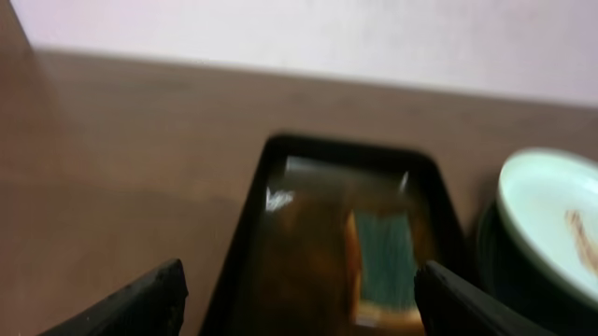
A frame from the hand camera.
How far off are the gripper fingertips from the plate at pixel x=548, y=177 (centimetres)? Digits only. 37.3
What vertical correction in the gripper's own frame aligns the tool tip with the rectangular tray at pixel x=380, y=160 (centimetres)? 7.1 down
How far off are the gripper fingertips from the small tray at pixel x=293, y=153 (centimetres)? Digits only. 26.3
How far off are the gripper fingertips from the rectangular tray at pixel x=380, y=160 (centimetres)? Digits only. 27.0
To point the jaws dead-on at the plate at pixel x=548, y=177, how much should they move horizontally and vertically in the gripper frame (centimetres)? 28.0 right / 8.7 down
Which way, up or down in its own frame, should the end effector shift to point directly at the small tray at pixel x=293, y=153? down
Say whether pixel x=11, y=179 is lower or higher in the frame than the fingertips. higher
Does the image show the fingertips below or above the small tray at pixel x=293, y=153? below
